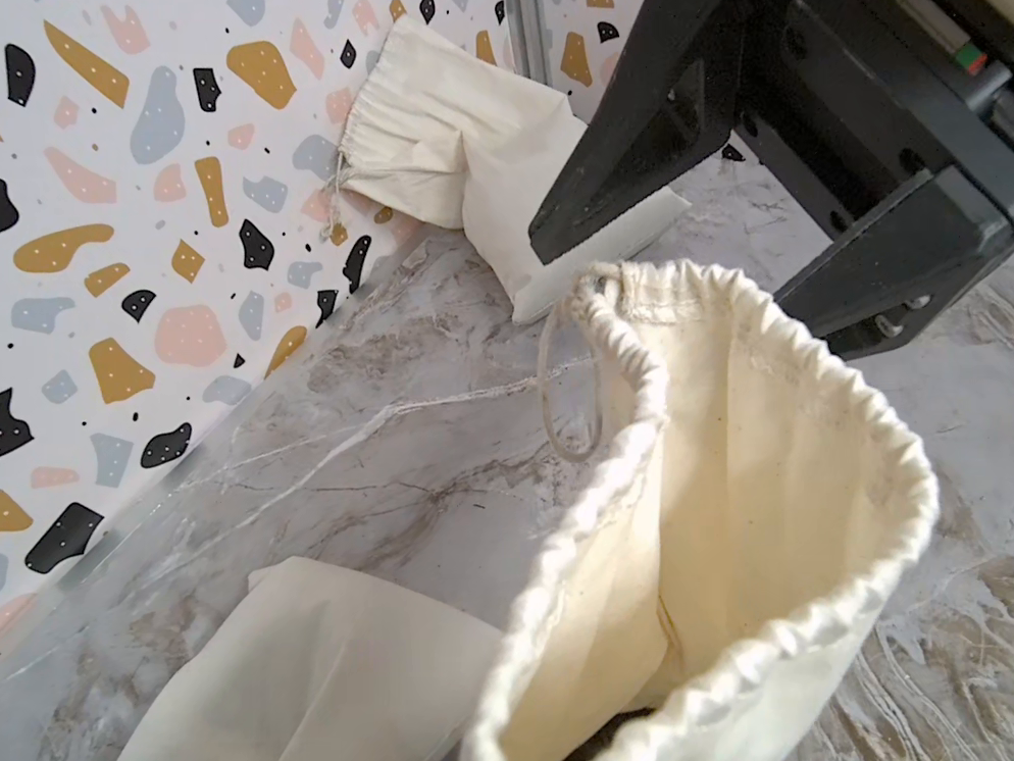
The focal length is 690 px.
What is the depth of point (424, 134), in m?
0.623
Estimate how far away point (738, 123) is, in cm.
20.4
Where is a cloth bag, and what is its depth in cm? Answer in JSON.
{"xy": [458, 140], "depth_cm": 63.0}
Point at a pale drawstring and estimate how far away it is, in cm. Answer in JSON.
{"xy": [608, 275], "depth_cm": 15.0}
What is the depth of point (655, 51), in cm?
16.8
